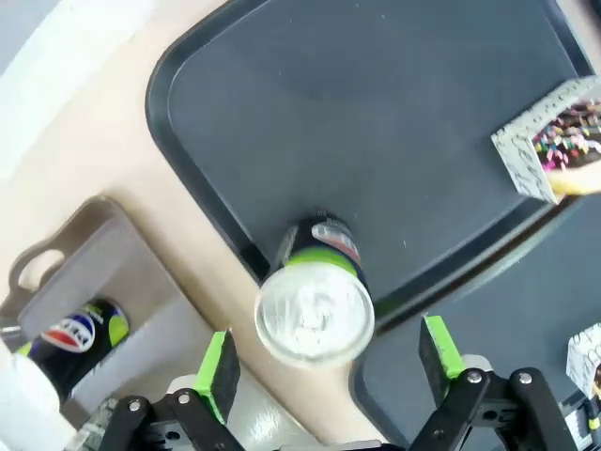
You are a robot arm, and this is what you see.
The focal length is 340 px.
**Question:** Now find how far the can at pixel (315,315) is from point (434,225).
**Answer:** 14.6 centimetres

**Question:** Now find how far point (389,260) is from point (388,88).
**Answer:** 12.8 centimetres

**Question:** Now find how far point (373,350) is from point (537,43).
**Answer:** 30.0 centimetres

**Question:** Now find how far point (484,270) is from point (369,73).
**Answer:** 17.9 centimetres

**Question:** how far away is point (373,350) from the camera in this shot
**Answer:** 27.9 centimetres

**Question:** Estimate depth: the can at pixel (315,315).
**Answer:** 14.2 centimetres

